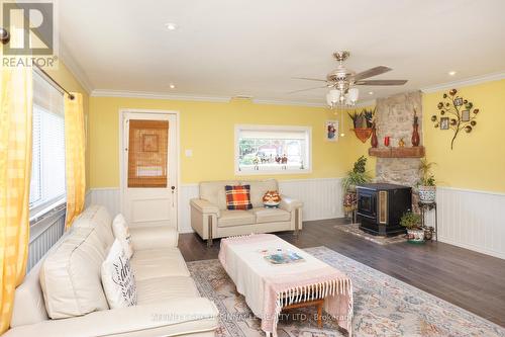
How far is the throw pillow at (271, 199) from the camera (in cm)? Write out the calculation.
Endpoints: (262, 198), (281, 198)
True span ≈ 32.8 cm
Apparent span = 281 - 262 = 19 px
Focal length ≈ 310 px
Distance from the camera = focal length × true span / apparent span = 310 × 32.8 / 19 = 535.2 cm
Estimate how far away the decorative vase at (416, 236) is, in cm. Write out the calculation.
Endpoints: (407, 235), (424, 235)
True span ≈ 27.3 cm
Apparent span = 424 - 407 = 17 px
Distance from the camera = focal length × true span / apparent span = 310 × 27.3 / 17 = 497.8 cm
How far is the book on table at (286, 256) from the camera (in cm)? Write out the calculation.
Endpoints: (264, 257), (302, 257)
True span ≈ 35.6 cm
Apparent span = 302 - 264 = 38 px
Distance from the camera = focal length × true span / apparent span = 310 × 35.6 / 38 = 290.4 cm
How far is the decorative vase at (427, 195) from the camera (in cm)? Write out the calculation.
Endpoints: (418, 194), (436, 194)
True span ≈ 28.3 cm
Apparent span = 436 - 418 = 18 px
Distance from the camera = focal length × true span / apparent span = 310 × 28.3 / 18 = 487.4 cm
